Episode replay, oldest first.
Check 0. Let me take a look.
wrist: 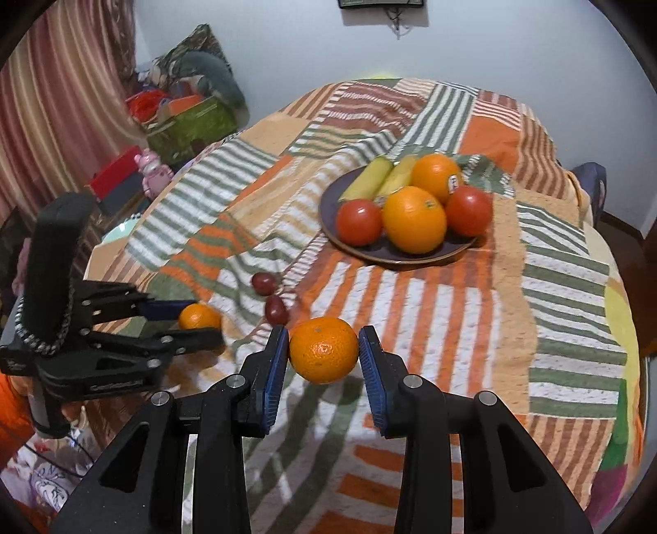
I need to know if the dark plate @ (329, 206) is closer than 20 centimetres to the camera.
No.
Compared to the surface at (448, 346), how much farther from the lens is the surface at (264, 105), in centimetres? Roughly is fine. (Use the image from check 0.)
116 centimetres.
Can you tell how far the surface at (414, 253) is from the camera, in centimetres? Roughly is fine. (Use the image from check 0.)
22 centimetres.
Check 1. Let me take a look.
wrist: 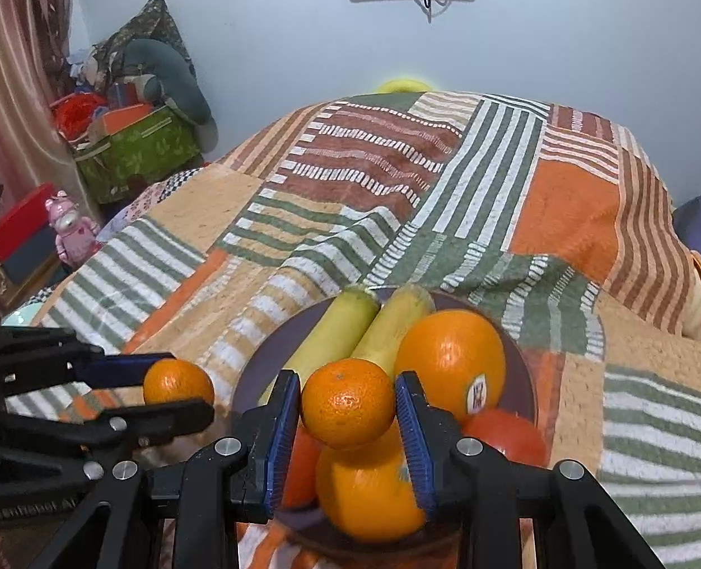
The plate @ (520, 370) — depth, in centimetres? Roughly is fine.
19 centimetres.
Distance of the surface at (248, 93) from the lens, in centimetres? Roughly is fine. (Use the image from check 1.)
125 centimetres.
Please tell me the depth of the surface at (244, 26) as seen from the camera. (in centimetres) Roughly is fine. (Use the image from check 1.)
103 centimetres.
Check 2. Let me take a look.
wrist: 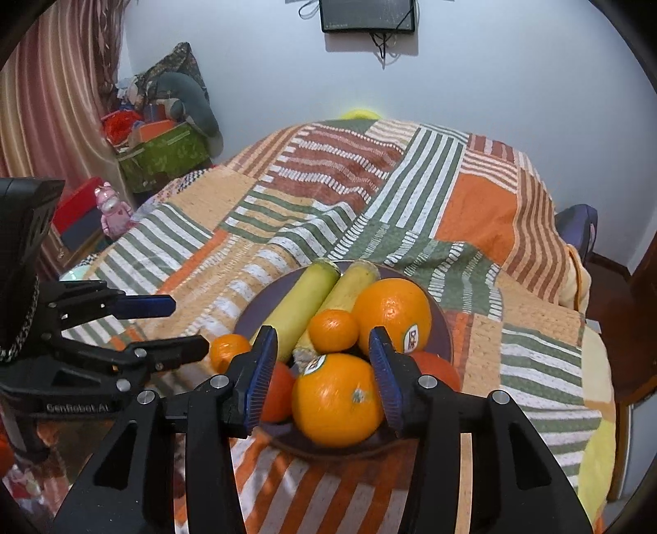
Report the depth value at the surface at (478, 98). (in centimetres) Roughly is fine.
76 centimetres.
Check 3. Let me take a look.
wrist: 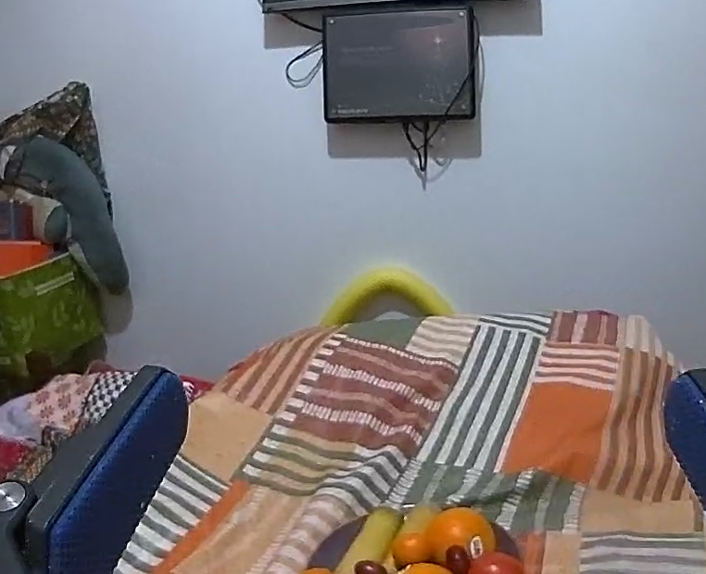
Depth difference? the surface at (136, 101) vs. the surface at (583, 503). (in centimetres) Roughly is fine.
106 centimetres.
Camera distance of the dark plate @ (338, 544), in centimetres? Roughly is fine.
52 centimetres.
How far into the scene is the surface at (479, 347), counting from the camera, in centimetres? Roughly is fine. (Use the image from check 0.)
15 centimetres.
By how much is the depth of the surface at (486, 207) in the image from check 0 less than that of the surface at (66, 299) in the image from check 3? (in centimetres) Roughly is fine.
144 centimetres.
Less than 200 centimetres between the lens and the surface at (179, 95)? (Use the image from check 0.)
Yes.
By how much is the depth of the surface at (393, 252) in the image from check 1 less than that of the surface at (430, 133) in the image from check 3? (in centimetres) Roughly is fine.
114 centimetres.
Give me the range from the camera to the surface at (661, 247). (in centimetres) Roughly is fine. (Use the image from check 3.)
141 centimetres.
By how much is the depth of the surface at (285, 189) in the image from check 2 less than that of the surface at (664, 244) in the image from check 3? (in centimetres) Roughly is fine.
102 centimetres.
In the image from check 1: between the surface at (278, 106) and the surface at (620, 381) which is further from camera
The surface at (278, 106).
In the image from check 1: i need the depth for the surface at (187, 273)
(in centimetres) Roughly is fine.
34 centimetres.
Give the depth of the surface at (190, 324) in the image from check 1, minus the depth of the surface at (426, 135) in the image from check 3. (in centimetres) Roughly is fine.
-118 centimetres.
